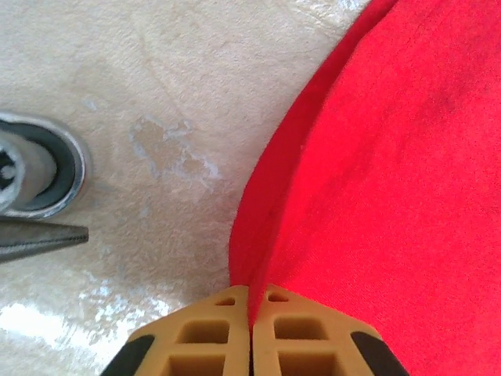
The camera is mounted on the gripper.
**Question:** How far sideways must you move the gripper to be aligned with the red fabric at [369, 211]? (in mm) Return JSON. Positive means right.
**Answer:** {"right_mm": 46}

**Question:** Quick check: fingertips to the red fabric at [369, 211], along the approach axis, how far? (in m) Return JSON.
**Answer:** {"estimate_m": 0.033}

